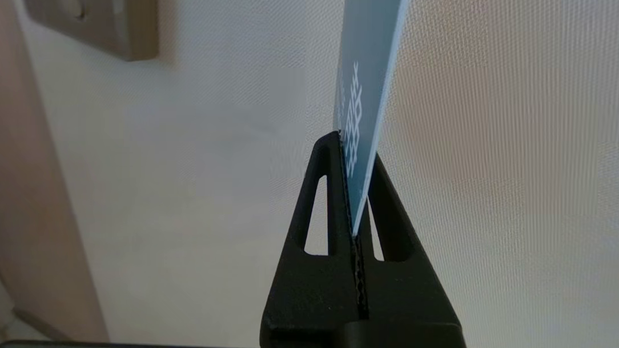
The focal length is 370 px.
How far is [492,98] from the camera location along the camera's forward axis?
0.412 feet

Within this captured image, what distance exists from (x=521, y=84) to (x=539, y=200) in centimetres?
4.9

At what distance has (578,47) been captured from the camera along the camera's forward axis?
0.354 feet

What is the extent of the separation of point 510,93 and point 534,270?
0.282 ft

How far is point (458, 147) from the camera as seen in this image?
141mm

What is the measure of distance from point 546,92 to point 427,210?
6.7cm

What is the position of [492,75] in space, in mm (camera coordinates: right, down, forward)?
(60, -33, 121)

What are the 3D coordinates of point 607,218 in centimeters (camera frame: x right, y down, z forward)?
(11.0, 1.6, 13.7)

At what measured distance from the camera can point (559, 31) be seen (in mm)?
107

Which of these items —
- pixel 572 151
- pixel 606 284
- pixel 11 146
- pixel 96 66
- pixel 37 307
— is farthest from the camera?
pixel 37 307

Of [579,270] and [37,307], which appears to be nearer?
[579,270]

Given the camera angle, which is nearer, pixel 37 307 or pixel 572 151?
pixel 572 151

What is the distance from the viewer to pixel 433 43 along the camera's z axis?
12.2 cm

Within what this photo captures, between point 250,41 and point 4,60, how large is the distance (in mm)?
262

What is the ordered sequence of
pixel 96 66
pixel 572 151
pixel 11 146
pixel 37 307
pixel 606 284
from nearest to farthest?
1. pixel 572 151
2. pixel 606 284
3. pixel 96 66
4. pixel 11 146
5. pixel 37 307

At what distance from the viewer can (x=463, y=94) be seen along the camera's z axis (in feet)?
0.42

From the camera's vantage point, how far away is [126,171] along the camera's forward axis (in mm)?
249

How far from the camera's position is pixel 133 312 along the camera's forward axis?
420mm

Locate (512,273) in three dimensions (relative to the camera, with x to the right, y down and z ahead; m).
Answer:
(0.092, 0.045, 0.168)

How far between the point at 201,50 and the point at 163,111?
0.05 meters

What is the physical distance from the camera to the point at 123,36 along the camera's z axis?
0.526 ft

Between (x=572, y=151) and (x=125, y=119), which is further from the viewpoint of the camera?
(x=125, y=119)

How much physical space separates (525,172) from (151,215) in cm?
23.8
